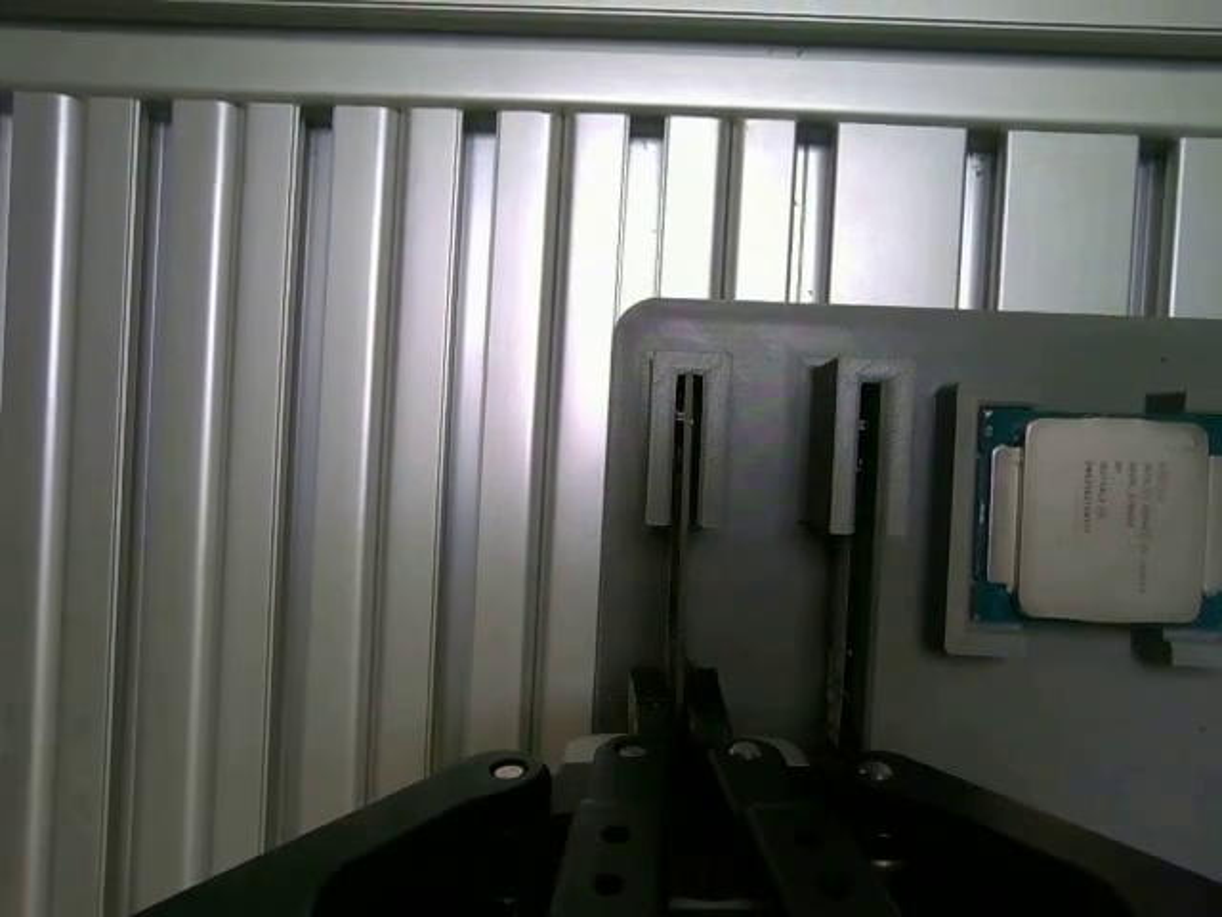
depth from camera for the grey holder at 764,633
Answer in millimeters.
Looks like 171 mm.

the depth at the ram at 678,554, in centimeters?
The depth is 15.4 cm.

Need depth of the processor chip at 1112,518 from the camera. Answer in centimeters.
The processor chip at 1112,518 sits about 15.4 cm away.

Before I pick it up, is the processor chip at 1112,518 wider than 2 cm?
yes

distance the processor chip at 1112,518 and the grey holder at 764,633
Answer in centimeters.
The distance is about 7.6 cm.

